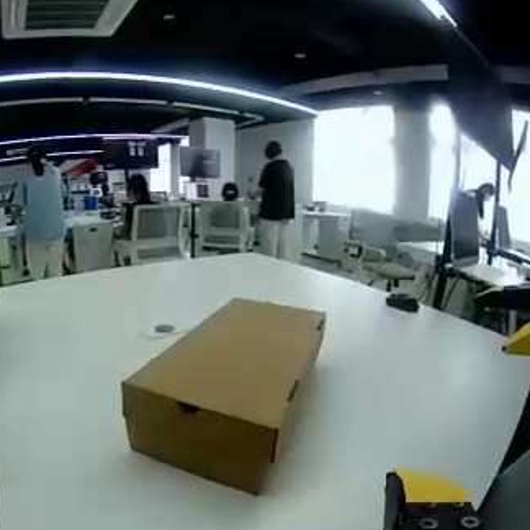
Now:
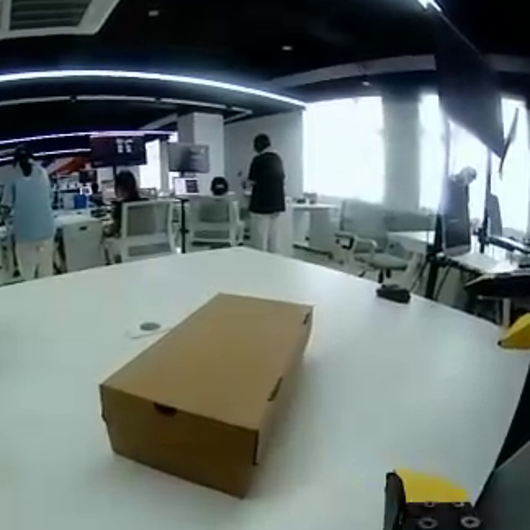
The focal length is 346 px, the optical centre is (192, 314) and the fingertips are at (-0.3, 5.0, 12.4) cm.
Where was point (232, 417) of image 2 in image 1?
[253, 416]
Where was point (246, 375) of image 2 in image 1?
[264, 376]
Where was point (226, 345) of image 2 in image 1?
[244, 348]
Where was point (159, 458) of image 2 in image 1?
[177, 455]
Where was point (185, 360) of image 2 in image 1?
[205, 361]
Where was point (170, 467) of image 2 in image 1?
[187, 463]
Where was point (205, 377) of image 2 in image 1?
[225, 377]
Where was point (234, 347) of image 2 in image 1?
[252, 350]
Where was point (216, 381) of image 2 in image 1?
[236, 382]
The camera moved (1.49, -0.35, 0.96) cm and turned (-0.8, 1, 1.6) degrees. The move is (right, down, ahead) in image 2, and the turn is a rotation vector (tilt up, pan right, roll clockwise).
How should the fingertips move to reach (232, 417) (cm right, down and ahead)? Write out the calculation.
Match in image 1: (253, 416)
Lens distortion: too large to triangulate
Depth by eye ≈ 26.6 cm
Right of the camera ≈ 3.2 cm
Down from the camera ≈ 8.3 cm
Offset = (right, down, depth) - fingertips = (3.2, 8.3, 26.6) - (-0.3, 5.0, 12.4) = (3.5, 3.3, 14.2) cm
Is that point where the fingertips would close? no
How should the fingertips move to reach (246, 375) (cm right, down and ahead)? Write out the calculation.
Match in image 1: (264, 376)
Lens distortion: too large to triangulate
Depth by eye ≈ 32.6 cm
Right of the camera ≈ 5.1 cm
Down from the camera ≈ 5.9 cm
Offset = (right, down, depth) - fingertips = (5.1, 5.9, 32.6) - (-0.3, 5.0, 12.4) = (5.4, 0.9, 20.2) cm
Is that point where the fingertips would close? no
